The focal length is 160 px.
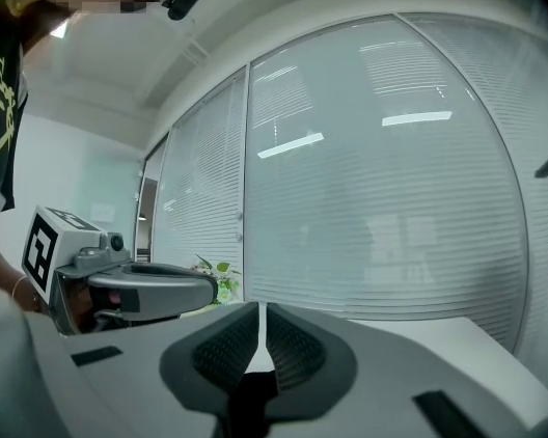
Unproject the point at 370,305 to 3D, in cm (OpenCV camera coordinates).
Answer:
(30.3, 26.5, 40.8)

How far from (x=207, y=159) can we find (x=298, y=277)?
884mm

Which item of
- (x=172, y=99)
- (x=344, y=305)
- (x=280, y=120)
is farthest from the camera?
(x=172, y=99)

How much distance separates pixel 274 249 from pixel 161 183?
54.15 inches

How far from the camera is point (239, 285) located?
1.354 ft

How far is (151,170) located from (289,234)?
2.404m

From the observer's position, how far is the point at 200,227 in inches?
33.14

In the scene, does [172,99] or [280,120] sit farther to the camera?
[172,99]

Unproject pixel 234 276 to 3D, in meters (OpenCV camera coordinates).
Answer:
(-0.113, 0.163, 0.419)

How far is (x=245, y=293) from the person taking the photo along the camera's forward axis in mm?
623

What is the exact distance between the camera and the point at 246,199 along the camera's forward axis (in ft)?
2.307

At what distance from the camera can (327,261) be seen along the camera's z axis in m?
0.499

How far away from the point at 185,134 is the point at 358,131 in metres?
1.401

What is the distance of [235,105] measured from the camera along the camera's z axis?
2.956 ft

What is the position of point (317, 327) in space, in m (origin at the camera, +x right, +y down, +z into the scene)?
(0.023, 0.056, 0.070)

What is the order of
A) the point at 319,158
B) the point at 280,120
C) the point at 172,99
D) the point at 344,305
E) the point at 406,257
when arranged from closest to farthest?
the point at 406,257, the point at 344,305, the point at 319,158, the point at 280,120, the point at 172,99

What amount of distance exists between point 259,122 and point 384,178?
0.632 m

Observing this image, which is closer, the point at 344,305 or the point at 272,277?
the point at 344,305

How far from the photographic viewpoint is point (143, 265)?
0.438 feet

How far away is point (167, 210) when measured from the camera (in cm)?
112.2

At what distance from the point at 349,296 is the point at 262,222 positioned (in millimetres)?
422

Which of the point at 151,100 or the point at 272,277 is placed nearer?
the point at 272,277

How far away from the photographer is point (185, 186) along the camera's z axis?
3.350ft
